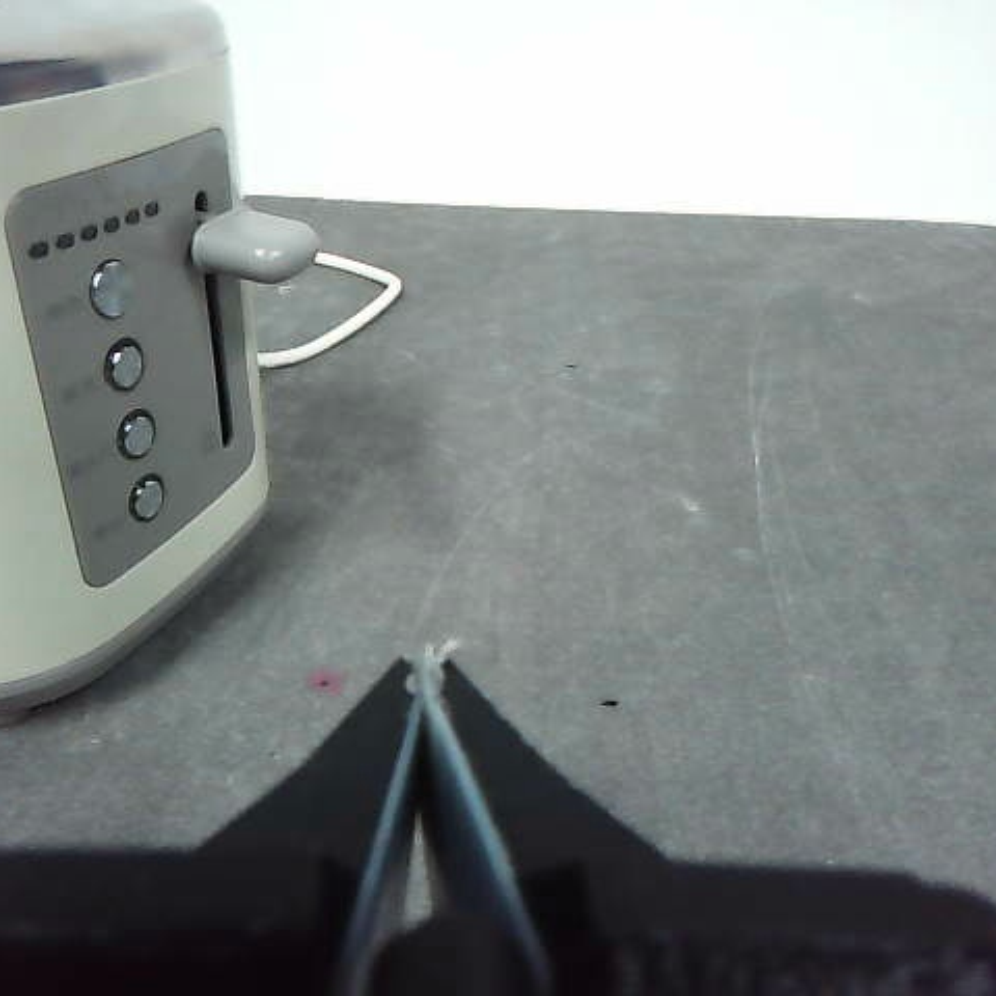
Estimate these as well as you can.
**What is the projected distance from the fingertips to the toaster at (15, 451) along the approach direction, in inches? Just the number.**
4.0

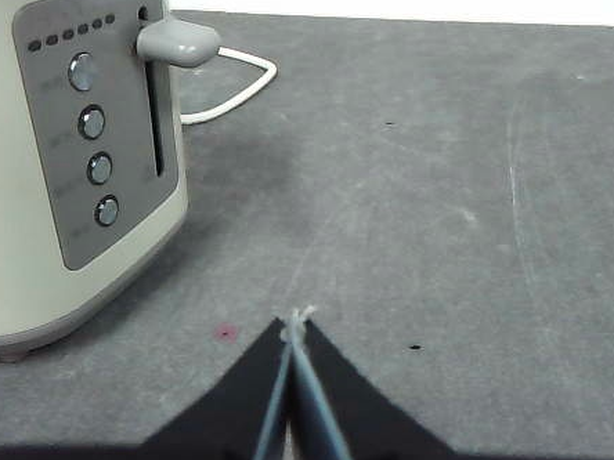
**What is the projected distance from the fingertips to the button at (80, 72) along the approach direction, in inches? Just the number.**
4.9

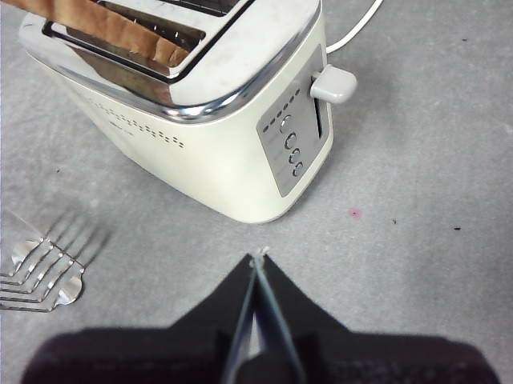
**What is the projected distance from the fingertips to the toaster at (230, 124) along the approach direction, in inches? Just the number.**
4.5

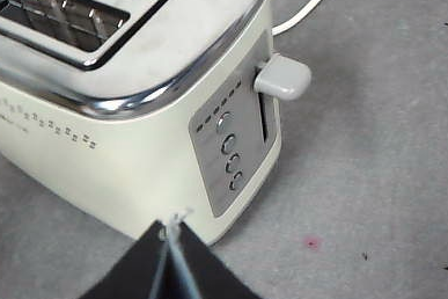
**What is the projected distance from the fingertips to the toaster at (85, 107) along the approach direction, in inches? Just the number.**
5.4

